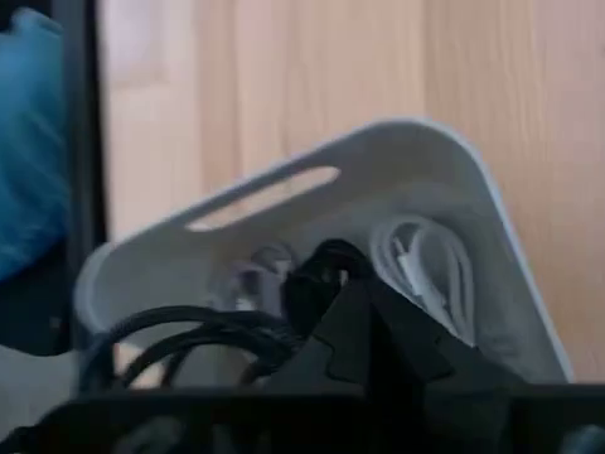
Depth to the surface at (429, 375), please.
5.9 cm
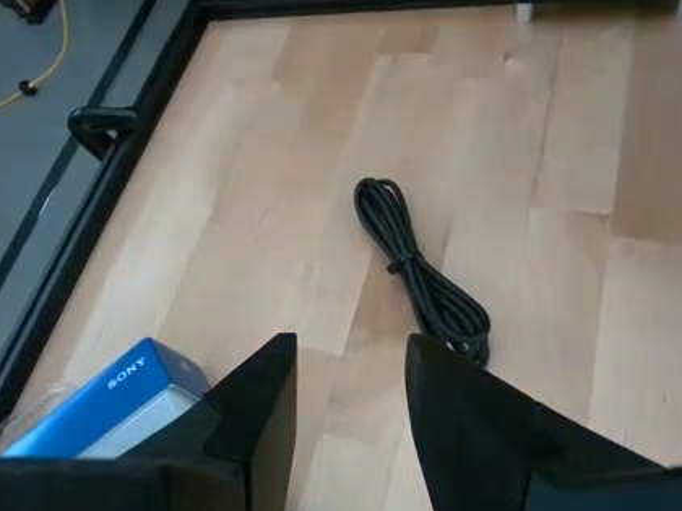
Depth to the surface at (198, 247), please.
40.7 cm
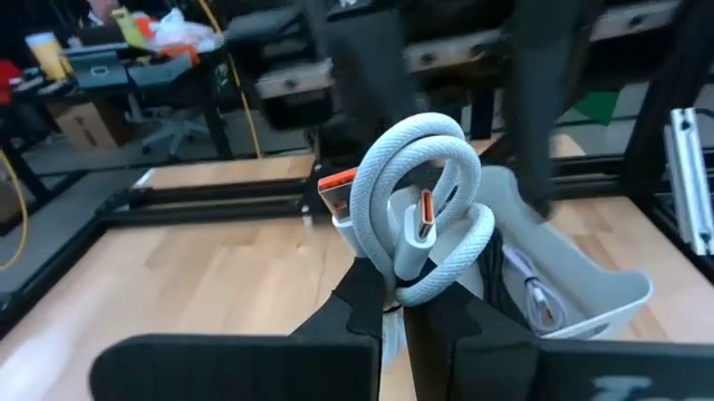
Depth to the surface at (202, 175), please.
62.7 cm
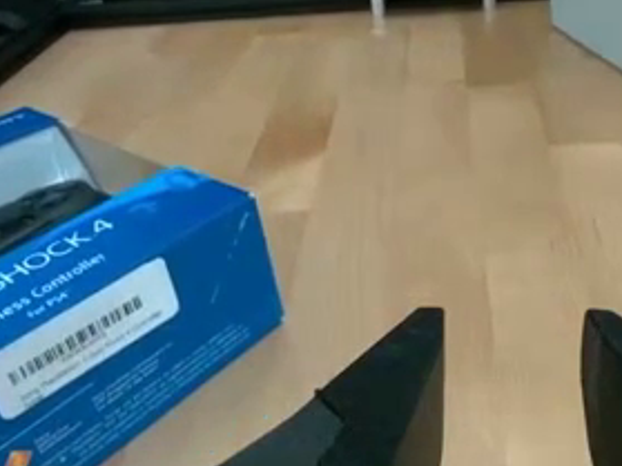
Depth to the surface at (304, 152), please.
47.1 cm
